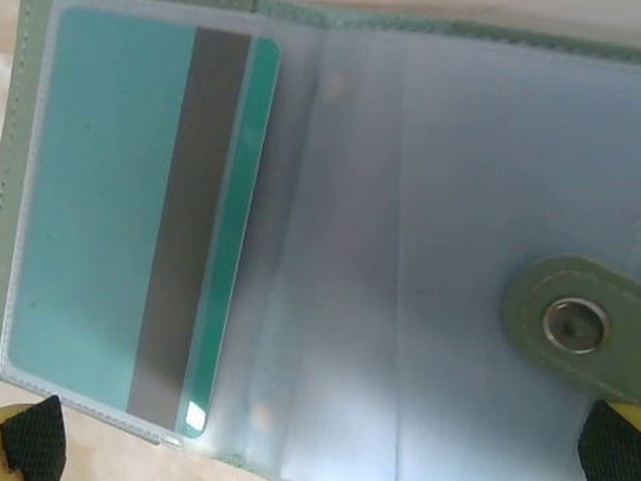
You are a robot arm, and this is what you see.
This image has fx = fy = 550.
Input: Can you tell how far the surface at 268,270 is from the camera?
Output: approximately 109 millimetres
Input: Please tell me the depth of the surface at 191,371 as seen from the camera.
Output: approximately 118 millimetres
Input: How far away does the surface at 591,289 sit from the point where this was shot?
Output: approximately 89 millimetres
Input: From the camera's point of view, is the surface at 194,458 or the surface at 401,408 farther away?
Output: the surface at 194,458
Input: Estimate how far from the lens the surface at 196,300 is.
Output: approximately 116 millimetres
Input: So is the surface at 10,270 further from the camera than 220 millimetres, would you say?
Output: no
